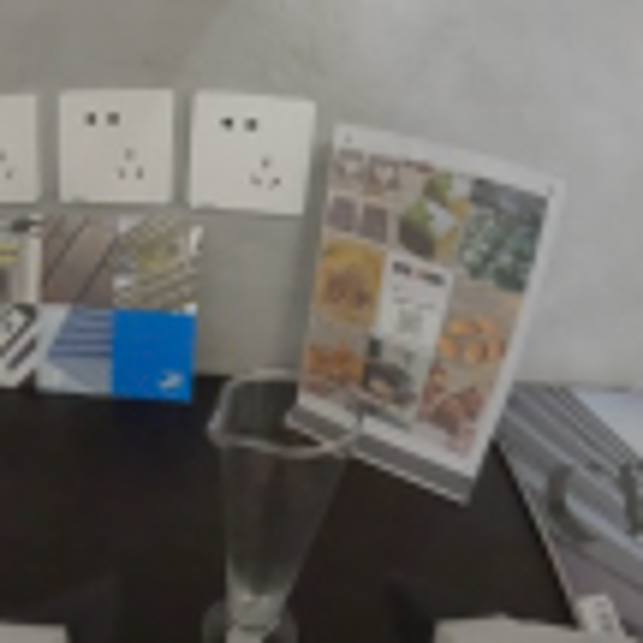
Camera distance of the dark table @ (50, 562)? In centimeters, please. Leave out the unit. 23.3
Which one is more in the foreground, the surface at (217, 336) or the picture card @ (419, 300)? picture card @ (419, 300)
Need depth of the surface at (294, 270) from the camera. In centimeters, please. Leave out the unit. 40.0
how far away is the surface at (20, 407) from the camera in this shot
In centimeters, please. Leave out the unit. 34.4
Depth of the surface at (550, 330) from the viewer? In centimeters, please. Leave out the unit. 46.1
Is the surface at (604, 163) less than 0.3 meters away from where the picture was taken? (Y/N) N
